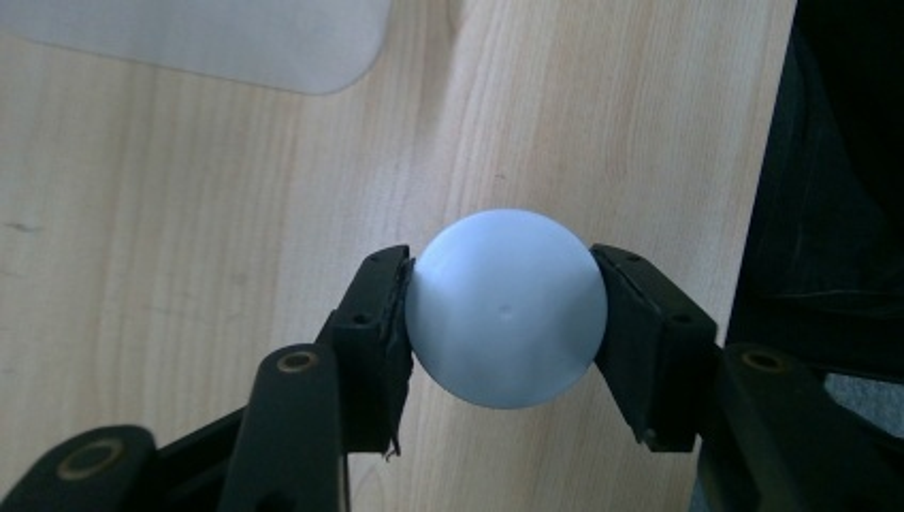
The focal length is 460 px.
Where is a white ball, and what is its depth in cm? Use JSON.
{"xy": [506, 289], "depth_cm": 8.4}
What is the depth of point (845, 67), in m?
0.240
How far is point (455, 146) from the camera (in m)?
0.184
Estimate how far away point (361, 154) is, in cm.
18.6
